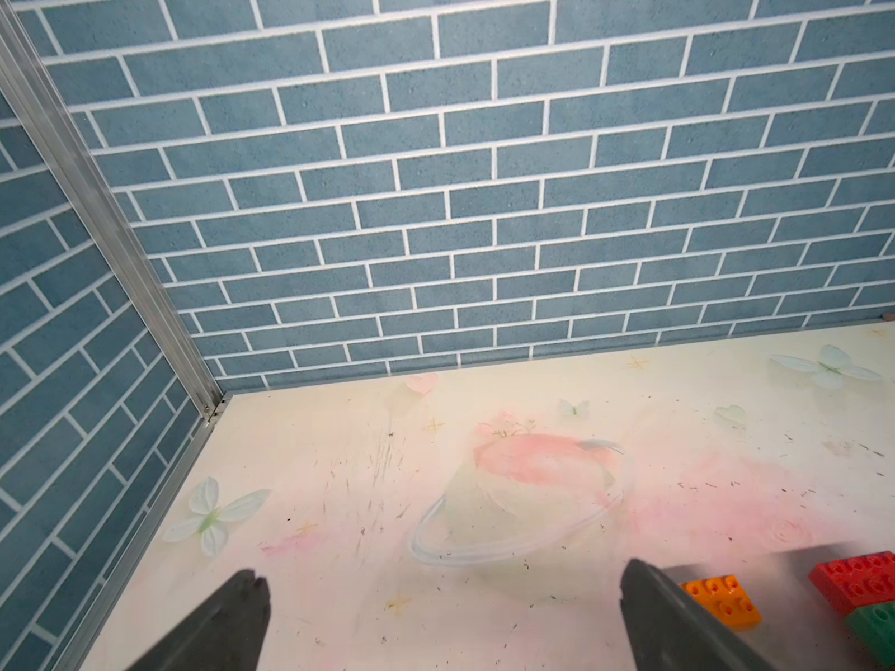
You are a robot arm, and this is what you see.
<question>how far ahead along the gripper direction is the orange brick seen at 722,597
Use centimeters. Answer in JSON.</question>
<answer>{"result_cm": 12.6}</answer>
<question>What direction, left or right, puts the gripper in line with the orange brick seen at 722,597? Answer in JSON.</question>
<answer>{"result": "right"}</answer>
